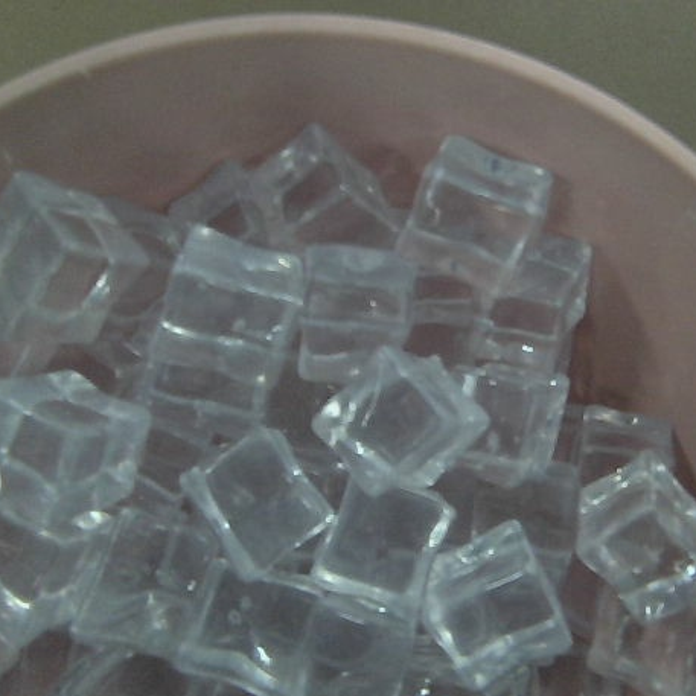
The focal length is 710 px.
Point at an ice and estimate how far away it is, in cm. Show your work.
Location: (398, 425)
Opposite edges: (351, 471), (448, 374)
Apparent span = sqrt((448 - 351)^2 + (471 - 374)^2) = 137 px
Actual span ≈ 2.8 cm
Distance = focal length * actual span / apparent span = 710 * 2.8 / 137 = 14.5 cm
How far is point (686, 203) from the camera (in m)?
0.124
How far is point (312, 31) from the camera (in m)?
0.115
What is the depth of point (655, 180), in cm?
12.4
